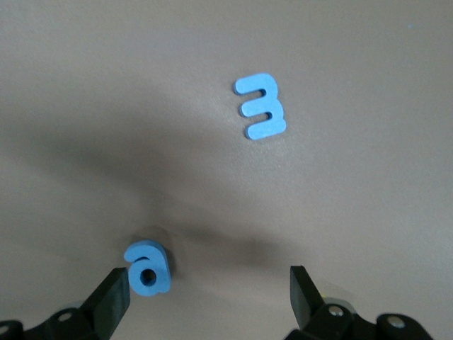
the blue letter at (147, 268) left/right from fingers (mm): 37 to the left
